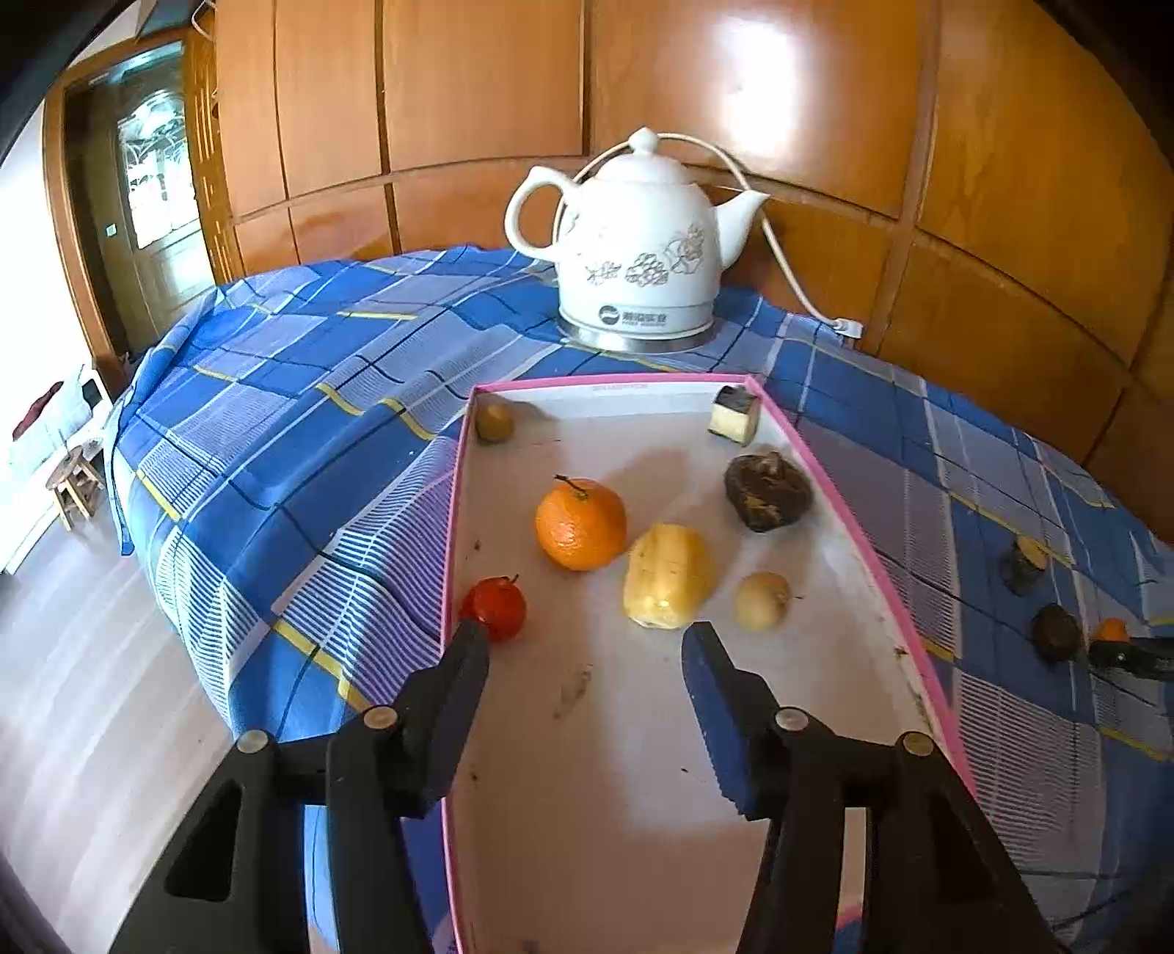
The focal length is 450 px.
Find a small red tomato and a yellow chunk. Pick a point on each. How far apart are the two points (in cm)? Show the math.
Small red tomato: pixel (495, 601), depth ≈ 17.2 cm
Yellow chunk: pixel (670, 571), depth ≈ 17.6 cm
Difference in the image plane ≈ 7.0 cm
Depth difference = 17.6 − 17.2 = 0.4 cm
Distance = √(difference in the image plane² + depth difference²) = √(7.0² + 0.4²) = 7.0 cm
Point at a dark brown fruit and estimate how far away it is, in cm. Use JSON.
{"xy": [768, 492], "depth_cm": 21.6}
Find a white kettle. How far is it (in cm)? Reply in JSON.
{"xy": [642, 249], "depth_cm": 30.7}
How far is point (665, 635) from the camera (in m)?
0.185
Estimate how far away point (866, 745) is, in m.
0.066
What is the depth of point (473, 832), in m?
0.124
